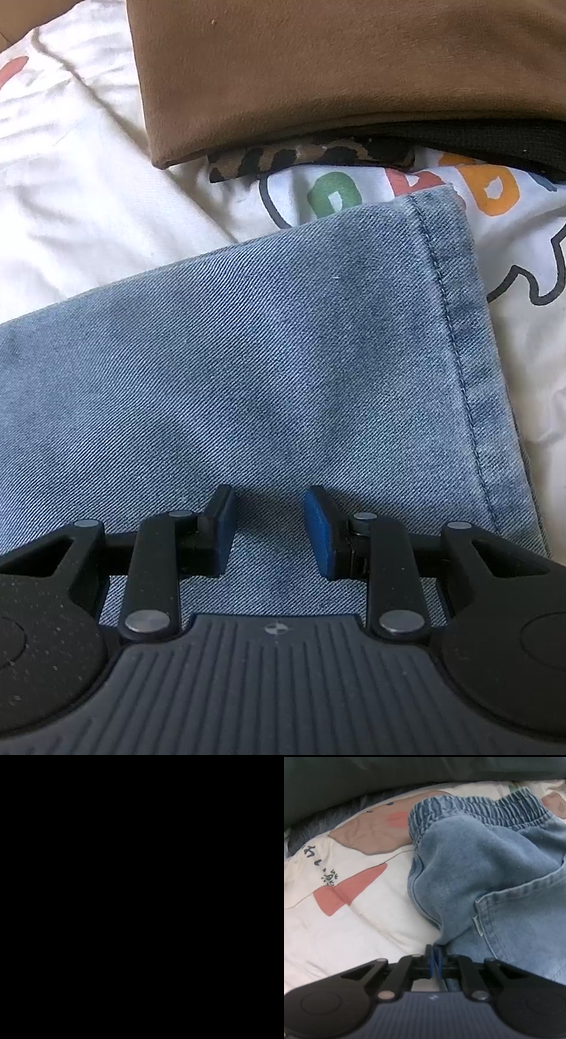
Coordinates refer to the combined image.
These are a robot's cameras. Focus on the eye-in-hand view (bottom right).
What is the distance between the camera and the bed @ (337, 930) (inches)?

6 in

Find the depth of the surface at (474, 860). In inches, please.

5 in

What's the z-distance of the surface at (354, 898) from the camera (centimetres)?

17 cm

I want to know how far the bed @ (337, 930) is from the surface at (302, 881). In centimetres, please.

9 cm

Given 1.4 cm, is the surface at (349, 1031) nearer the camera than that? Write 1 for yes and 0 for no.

0

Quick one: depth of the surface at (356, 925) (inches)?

6 in

